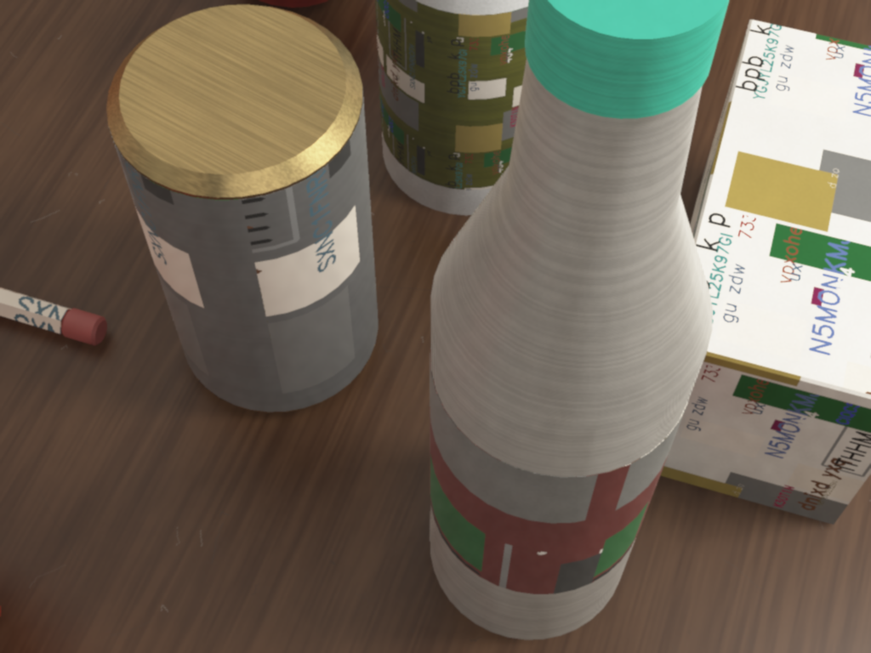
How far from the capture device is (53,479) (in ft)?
1.282

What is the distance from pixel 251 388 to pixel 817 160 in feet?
0.605

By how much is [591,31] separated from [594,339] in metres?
0.072

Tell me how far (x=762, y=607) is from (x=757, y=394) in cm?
7.6

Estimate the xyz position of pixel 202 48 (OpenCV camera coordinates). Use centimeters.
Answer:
(-6.1, -7.3, 32.2)

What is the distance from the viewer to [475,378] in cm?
24.9

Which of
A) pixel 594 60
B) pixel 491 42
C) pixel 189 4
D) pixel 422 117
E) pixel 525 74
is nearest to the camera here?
pixel 594 60

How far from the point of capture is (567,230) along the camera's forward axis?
216 millimetres

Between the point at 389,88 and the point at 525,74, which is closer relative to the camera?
the point at 525,74

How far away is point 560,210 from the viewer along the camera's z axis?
212 mm

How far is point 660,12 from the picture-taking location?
0.584 ft

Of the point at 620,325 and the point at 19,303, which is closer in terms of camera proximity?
the point at 620,325

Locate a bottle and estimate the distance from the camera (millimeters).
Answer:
[570,318], 230 millimeters

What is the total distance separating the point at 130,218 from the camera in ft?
1.459

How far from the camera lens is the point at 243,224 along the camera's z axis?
31.2cm

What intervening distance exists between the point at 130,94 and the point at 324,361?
0.106 m

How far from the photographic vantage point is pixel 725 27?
1.626 feet

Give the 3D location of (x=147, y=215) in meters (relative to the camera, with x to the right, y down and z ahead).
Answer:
(-0.076, -0.029, 0.325)
